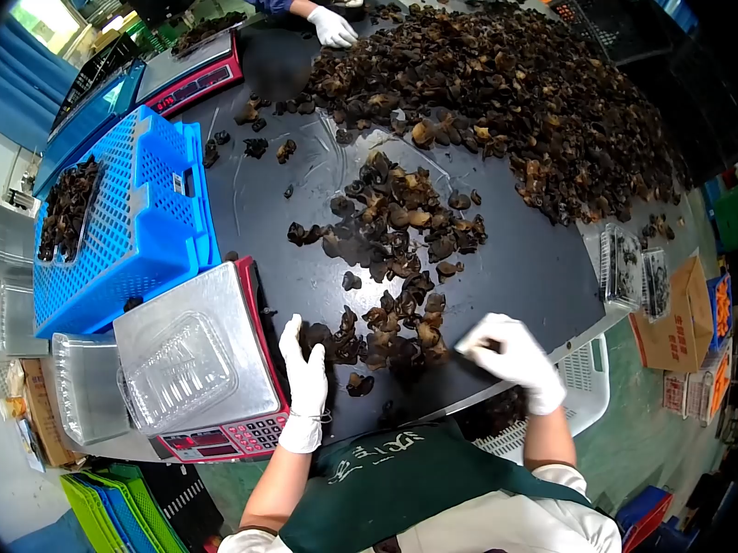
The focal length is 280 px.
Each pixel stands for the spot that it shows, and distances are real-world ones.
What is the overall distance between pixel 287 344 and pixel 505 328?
29.0cm

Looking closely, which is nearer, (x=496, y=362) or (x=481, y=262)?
(x=496, y=362)

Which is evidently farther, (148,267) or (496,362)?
(148,267)

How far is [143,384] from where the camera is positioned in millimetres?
327

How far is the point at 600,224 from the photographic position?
0.458 metres

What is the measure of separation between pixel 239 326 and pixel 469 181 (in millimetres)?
451

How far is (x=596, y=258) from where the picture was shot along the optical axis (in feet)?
1.462

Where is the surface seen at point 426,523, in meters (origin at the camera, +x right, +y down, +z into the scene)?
(0.054, 0.209, 0.168)

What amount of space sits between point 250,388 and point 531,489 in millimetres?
362

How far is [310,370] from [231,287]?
0.157 meters

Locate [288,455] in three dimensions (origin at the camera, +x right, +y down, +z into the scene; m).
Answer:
(-0.100, 0.231, 0.302)

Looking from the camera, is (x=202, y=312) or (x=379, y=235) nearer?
(x=202, y=312)

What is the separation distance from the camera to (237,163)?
50.4cm

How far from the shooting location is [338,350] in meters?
0.423

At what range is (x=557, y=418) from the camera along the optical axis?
0.894 feet

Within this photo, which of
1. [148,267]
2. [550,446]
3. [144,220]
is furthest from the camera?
[148,267]

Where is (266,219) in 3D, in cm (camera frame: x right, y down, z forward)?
(-18.4, -10.3, 48.2)

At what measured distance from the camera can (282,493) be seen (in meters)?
0.280

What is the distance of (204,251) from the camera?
0.452 m

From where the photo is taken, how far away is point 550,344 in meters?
0.429

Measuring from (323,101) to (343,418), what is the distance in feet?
1.988

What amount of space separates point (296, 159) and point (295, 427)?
45.9cm

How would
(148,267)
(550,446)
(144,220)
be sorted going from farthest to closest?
(148,267)
(144,220)
(550,446)
